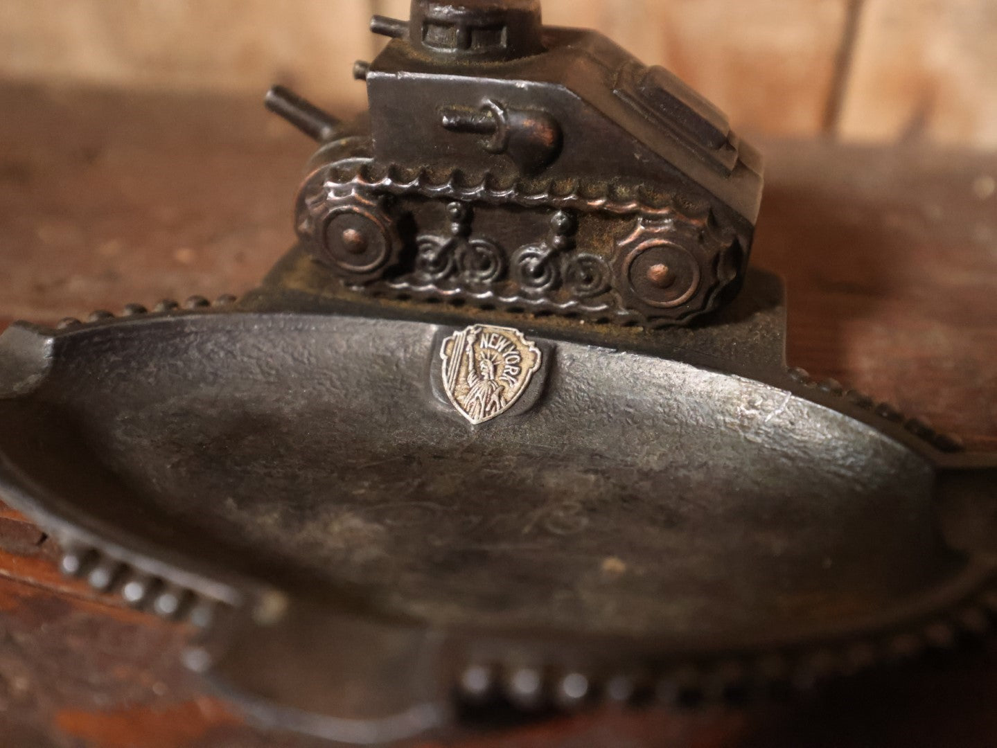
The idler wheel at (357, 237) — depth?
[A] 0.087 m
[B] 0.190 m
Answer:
[B]
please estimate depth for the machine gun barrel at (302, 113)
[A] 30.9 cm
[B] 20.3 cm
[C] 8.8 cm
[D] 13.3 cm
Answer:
[B]
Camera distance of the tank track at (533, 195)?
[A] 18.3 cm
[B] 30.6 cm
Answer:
[A]
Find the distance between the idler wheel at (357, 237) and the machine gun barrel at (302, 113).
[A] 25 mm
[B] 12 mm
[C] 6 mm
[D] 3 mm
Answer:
[A]
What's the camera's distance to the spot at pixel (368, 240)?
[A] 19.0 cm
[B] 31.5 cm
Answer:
[A]
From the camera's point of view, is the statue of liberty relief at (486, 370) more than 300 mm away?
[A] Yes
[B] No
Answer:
[B]
